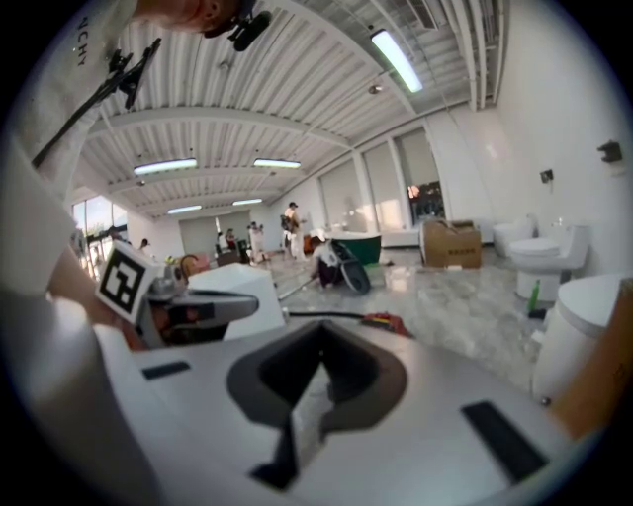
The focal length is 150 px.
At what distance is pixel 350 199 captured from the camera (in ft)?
13.813

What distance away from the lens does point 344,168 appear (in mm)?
4079

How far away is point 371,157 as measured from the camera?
3.429 metres

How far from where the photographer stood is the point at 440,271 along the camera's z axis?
1669 millimetres

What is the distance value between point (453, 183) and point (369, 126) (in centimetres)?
222.8

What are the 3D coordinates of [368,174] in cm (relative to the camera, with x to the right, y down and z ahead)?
(128.4, -197.5, 363.2)

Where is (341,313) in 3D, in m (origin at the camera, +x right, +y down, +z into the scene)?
(0.203, 0.623, 1.335)

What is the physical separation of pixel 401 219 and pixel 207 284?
3.789 meters

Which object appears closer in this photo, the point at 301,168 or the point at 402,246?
the point at 402,246

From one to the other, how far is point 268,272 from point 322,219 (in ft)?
13.186

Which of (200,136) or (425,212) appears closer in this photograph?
(200,136)

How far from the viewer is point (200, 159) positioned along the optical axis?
252.9cm

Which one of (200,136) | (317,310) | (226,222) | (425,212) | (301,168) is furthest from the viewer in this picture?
(226,222)

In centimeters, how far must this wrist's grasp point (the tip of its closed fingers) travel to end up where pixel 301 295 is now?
195.8

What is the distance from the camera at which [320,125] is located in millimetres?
2581

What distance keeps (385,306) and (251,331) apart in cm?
119.0

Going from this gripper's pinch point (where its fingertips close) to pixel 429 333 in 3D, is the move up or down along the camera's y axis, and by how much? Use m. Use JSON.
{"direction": "down", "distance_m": 0.546}

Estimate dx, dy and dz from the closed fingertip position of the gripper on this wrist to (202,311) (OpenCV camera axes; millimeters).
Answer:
(-126, 19, 28)

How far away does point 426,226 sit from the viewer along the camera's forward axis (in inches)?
72.26

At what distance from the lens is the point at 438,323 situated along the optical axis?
0.867 m

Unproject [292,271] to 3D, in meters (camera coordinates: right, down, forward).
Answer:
(-0.651, 0.536, 3.391)

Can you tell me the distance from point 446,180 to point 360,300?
2878 millimetres

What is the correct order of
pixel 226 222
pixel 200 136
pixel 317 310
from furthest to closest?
pixel 226 222, pixel 200 136, pixel 317 310

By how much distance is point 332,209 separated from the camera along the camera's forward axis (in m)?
4.827

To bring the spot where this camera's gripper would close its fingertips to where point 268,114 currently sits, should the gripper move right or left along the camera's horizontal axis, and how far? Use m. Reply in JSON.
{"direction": "left", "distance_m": 0.878}

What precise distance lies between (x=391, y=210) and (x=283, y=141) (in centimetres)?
305.5

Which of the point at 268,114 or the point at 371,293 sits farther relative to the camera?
the point at 268,114
